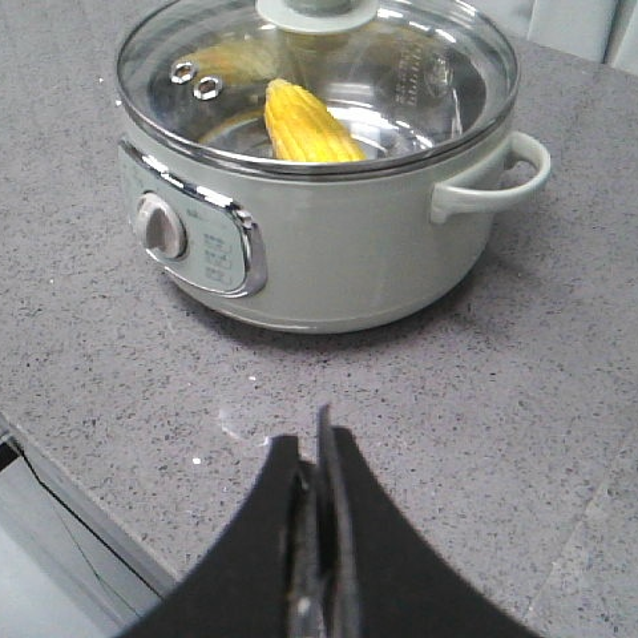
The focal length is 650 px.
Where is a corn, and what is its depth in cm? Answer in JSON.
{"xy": [303, 132], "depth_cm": 42.6}
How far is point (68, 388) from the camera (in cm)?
39.9
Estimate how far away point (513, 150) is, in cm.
36.7
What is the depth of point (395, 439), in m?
0.373
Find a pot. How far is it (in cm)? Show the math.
Location: (295, 246)
Edges: (120, 166), (549, 166)
Apparent size = 549 - 120 = 429 px
Physical size: about 24.1 cm
Distance from the camera = focal length * physical size / apparent size = 650 * 24.1 / 429 = 36.5 cm
